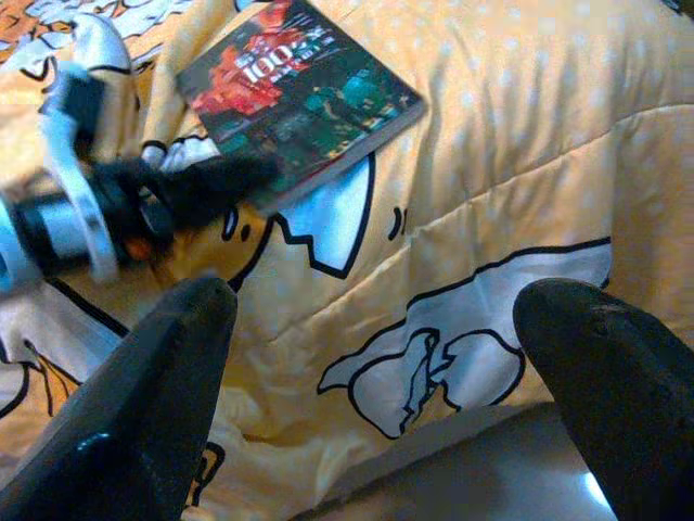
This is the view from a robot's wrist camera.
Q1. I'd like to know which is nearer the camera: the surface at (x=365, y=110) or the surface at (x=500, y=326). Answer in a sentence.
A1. I'd say the surface at (x=365, y=110).

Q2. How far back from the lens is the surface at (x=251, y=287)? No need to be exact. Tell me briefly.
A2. About 320 millimetres from the camera.

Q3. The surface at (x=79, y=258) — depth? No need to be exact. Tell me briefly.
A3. Maybe 251 millimetres.

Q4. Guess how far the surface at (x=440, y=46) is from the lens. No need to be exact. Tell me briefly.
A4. 342 millimetres or so.

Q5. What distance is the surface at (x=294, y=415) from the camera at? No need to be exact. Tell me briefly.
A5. 368 millimetres or so.

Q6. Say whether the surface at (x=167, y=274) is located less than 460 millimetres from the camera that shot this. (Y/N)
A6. Y

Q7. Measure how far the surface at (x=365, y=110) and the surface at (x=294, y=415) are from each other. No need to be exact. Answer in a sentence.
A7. My estimate is 254 millimetres.

